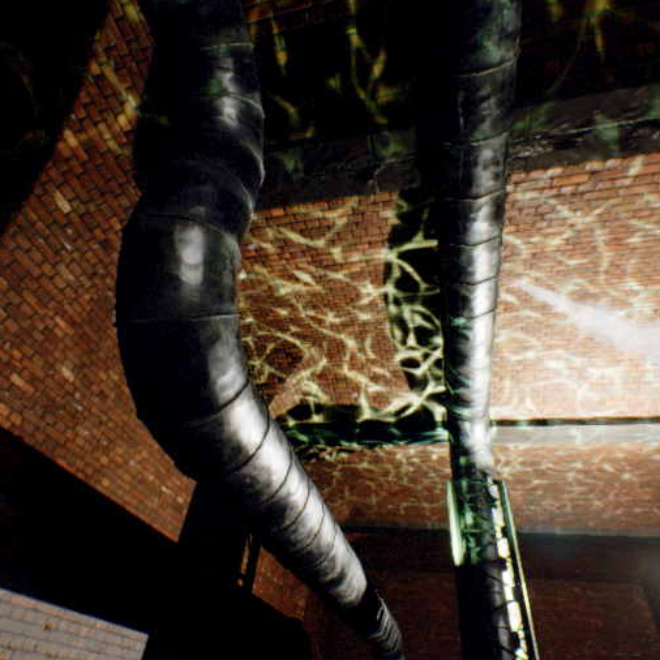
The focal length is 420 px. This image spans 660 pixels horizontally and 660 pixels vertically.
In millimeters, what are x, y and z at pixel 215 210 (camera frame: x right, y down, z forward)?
(-616, -645, 2202)

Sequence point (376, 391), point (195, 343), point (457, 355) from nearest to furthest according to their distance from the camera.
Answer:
point (195, 343) < point (457, 355) < point (376, 391)

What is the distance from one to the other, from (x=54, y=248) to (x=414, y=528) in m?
10.2

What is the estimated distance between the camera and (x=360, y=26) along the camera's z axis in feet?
10.2

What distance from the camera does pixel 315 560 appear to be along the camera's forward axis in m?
3.82

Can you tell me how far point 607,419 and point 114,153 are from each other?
7.40 meters

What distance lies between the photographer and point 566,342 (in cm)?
579

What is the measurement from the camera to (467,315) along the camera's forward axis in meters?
4.59

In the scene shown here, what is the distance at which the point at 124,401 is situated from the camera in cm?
520

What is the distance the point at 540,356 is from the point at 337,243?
3472mm

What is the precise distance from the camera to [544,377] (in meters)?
6.24

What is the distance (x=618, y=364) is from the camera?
5.93 meters

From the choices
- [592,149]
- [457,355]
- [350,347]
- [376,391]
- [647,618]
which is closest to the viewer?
[592,149]

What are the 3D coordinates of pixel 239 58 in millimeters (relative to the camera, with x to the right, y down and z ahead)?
(-594, -1776, 2616)

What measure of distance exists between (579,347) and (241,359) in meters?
5.27

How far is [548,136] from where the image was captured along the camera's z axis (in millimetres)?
3319

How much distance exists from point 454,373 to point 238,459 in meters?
3.78

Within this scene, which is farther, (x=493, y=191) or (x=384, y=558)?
(x=384, y=558)

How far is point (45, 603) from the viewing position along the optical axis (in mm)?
4057

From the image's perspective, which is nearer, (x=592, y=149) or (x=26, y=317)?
(x=592, y=149)

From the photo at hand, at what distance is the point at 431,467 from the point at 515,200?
6.69 meters

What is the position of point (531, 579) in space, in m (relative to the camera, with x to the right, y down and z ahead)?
(6.32, 7.81, 13.69)
